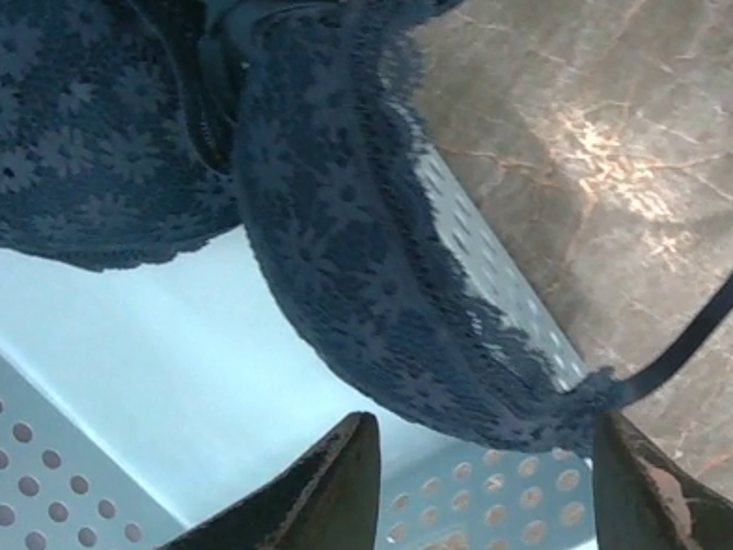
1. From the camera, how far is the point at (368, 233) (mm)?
About 166 millimeters
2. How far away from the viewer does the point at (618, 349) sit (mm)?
About 295 millimeters
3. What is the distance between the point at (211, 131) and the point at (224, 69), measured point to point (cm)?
About 1.8 centimeters
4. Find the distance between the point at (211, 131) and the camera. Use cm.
About 24.8 centimeters
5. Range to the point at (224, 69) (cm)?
About 24.7 centimeters
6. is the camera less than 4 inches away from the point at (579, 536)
Nope
